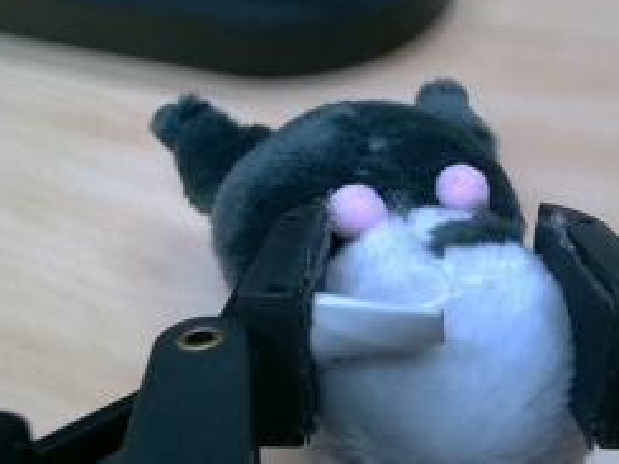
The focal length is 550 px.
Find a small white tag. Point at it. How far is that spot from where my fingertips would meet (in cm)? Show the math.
Where the fingertips would meet: pixel (432, 270), depth ~ 11.2 cm
Small white tag: pixel (361, 328), depth ~ 7.7 cm
Ahead = object depth - fingertip depth = 7.7 - 11.2 = -3.5 cm
Right of the fingertips ~ -1.3 cm
Down from the fingertips ~ 0.6 cm
Straight-line distance = sqrt(ahead**2 + right**2 + down**2) = sqrt((-3.5)**2 + (-1.3)**2 + 0.6**2) = 3.8 cm
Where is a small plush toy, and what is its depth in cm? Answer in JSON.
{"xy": [447, 437], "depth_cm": 7.8}
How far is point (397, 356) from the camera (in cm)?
7.9
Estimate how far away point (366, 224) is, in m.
0.094
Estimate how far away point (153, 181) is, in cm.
19.7
